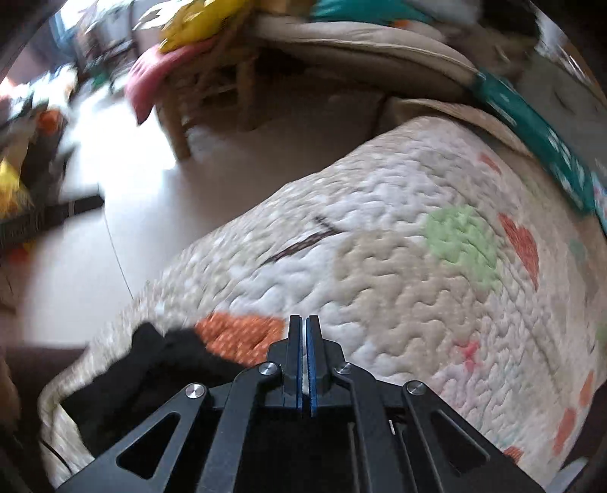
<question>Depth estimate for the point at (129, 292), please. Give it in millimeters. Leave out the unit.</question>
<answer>453</answer>
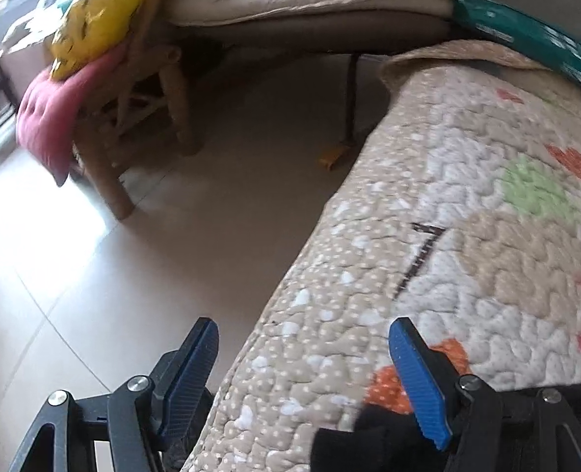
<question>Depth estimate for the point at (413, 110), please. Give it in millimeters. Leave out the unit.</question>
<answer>293</answer>
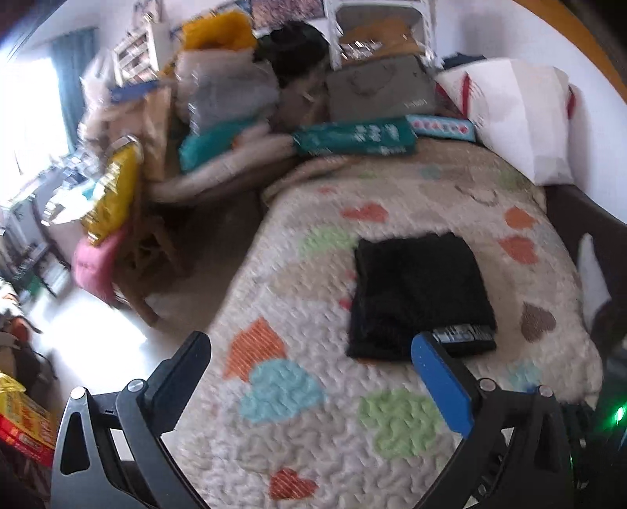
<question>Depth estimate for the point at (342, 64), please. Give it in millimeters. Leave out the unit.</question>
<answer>682</answer>
